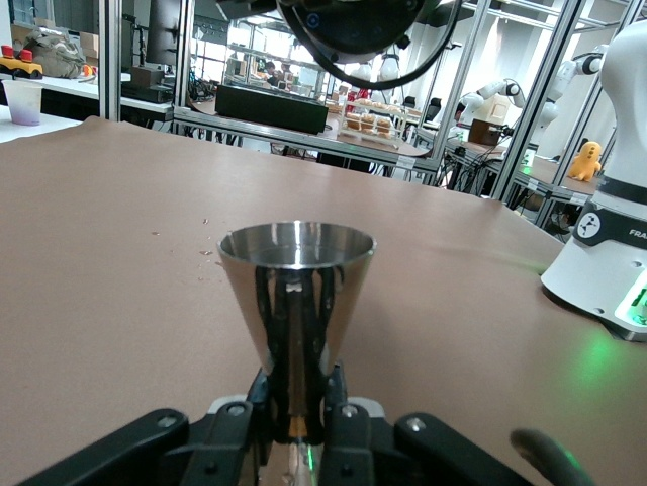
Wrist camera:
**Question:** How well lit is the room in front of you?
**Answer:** The room is brightly lit, so the table and the things around it are easy to see.

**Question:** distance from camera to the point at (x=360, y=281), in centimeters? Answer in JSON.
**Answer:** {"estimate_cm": 10.8}

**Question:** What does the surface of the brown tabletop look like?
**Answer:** It is a mostly plain, matte brown surface with a few small flecks on it.

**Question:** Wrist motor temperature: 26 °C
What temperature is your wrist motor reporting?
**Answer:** My wrist motor is reporting 26 °C.

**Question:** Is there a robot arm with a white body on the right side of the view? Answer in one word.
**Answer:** Yes

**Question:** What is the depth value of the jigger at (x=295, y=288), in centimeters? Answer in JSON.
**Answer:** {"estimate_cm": 9.6}

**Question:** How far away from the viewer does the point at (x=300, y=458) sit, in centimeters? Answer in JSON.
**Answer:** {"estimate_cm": 12.3}

